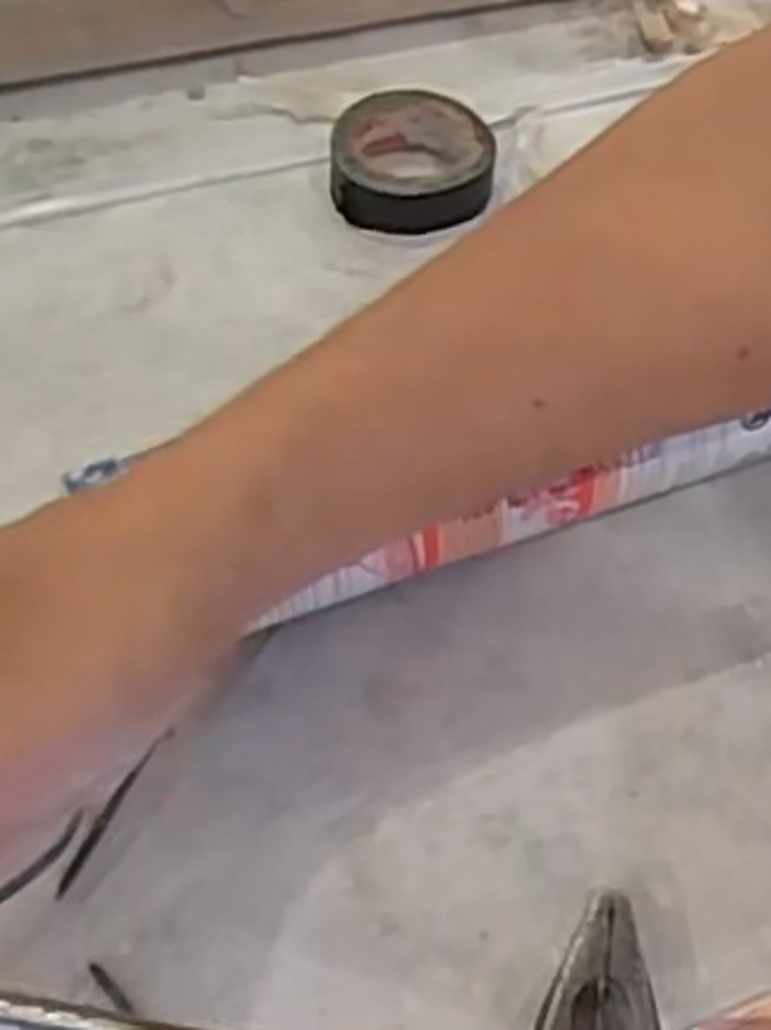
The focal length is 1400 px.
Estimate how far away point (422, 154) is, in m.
0.455
